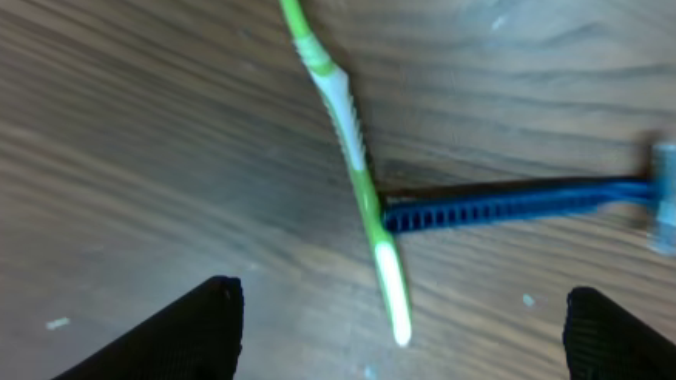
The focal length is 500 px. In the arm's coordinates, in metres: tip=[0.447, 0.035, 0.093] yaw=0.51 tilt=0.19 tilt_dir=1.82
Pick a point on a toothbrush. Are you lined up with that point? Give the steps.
Toothbrush: at (341, 119)
Where the gripper would land: (387, 146)
Gap right in the picture: about -0.017 m
Gap up in the picture: about 0.013 m
Picture right, in the arm's axes = (cos(yaw), sin(yaw)) = (cos(0.51), sin(0.51)) = (0.873, 0.488)
Picture up, in the arm's axes = (-sin(yaw), cos(yaw)) = (-0.488, 0.873)
Move = gap right * picture right + gap up * picture up = -0.017 * (0.873, 0.488) + 0.013 * (-0.488, 0.873) = (-0.021, 0.003) m
New position = tip + move = (0.447, 0.035) + (-0.021, 0.003) = (0.426, 0.038) m
Length of the move = sqrt((-0.021)^2 + 0.003^2) = 0.021 m
Lined up (within 0.02 m)? 0.021 >= 0.02, so no
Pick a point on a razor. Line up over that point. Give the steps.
Razor: at (525, 204)
Where the gripper would land: (387, 146)
Gap right in the picture: about 0.053 m
Gap up in the picture: about -0.020 m
Picture right, in the arm's axes = (cos(yaw), sin(yaw)) = (cos(0.51), sin(0.51)) = (0.873, 0.488)
Picture up, in the arm's axes = (-sin(yaw), cos(yaw)) = (-0.488, 0.873)
Move = gap right * picture right + gap up * picture up = 0.053 * (0.873, 0.488) + (-0.020) * (-0.488, 0.873) = (0.056, 0.008) m
New position = tip + move = (0.447, 0.035) + (0.056, 0.008) = (0.503, 0.043) m
Length of the move = sqrt(0.056^2 + 0.008^2) = 0.057 m
Lined up before the move (within 0.02 m)? 0.057 >= 0.02, so no
